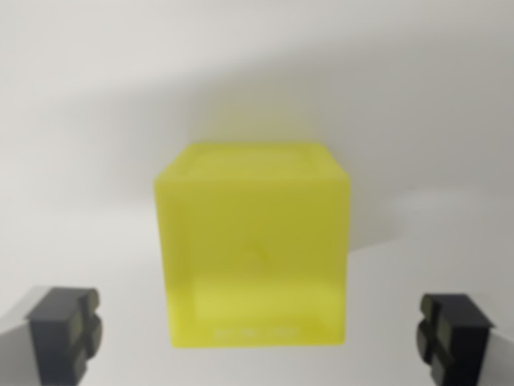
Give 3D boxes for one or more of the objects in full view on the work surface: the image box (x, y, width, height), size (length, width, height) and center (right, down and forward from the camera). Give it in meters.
yellow cube: [155, 143, 195, 204], [0.053, 0.053, 0.053], [0.000, 0.013, 0.142] m

